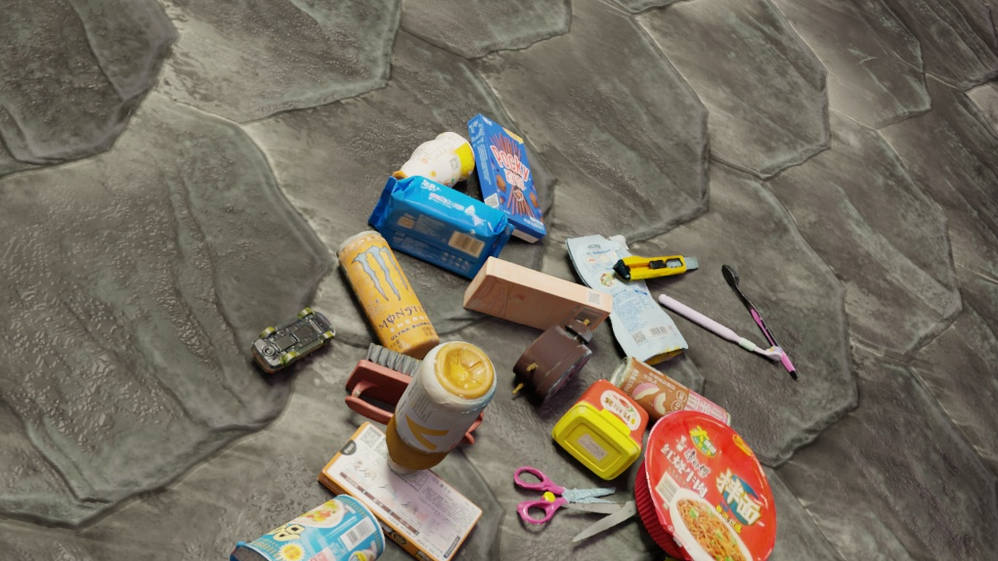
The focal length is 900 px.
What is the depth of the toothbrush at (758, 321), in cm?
124.9
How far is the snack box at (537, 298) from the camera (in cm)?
105.0
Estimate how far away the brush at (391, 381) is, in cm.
93.7
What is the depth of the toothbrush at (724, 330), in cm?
120.4
